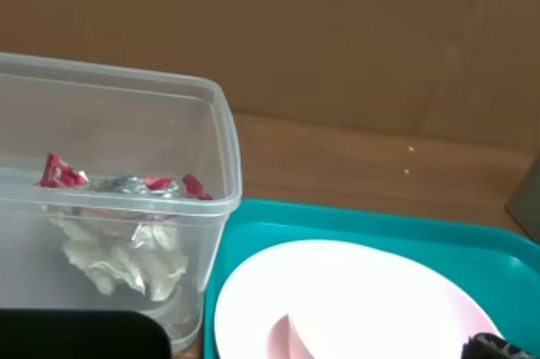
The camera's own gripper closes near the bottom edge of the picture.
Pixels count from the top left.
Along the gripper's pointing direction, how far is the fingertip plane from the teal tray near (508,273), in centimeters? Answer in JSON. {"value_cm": 27.0}
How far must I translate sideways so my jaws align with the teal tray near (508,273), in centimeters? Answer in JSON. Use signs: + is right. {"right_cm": 23.9}
